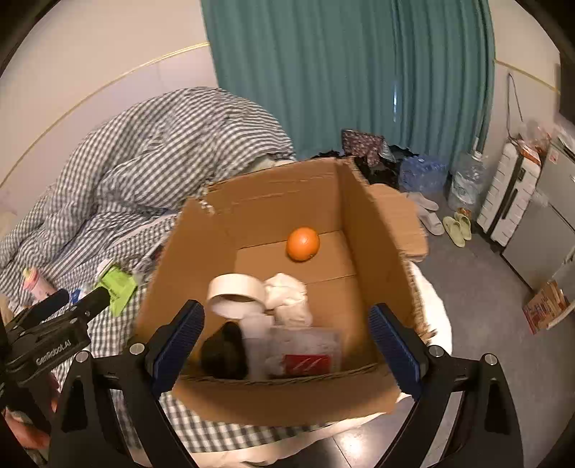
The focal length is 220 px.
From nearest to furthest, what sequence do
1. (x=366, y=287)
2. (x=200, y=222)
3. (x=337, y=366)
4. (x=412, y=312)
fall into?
(x=412, y=312) → (x=337, y=366) → (x=366, y=287) → (x=200, y=222)

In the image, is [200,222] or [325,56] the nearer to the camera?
[200,222]

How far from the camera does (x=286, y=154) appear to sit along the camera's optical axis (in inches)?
25.70

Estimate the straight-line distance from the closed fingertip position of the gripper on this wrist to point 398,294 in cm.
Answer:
10.6

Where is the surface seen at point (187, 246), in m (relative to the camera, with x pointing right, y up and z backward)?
(-0.147, -0.007, -0.303)

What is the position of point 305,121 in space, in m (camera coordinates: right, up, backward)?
(0.139, 0.949, -1.588)

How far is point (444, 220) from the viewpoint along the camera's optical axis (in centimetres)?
118.5

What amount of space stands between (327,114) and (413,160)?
0.784 metres

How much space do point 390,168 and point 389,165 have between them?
0.049 metres

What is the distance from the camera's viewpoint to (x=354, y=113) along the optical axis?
5.450 ft

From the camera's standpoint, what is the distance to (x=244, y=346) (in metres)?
0.249

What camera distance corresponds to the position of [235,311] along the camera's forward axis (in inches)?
11.73

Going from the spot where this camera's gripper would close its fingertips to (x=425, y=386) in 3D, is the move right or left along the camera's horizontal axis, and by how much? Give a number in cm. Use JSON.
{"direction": "right", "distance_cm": 4.6}

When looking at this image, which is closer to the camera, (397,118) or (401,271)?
(401,271)

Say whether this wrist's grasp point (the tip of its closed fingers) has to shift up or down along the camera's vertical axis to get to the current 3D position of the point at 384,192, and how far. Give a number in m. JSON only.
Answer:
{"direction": "up", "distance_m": 0.091}

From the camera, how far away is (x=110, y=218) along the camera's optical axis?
0.532 metres

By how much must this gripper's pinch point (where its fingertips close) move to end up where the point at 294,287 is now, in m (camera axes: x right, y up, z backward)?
(0.008, -0.030, -0.189)

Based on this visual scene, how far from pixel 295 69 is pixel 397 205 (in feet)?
5.164

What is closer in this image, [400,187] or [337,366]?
[337,366]

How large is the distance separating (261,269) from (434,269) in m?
1.037

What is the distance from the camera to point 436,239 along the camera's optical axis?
3.688ft

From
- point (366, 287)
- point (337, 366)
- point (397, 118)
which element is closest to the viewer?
point (337, 366)

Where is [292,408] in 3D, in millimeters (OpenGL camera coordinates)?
(4, -137, -144)

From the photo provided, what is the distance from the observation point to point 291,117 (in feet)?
4.955

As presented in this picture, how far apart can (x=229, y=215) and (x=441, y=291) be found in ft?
3.490

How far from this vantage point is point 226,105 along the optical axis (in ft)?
1.873

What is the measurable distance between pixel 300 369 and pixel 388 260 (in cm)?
13.9
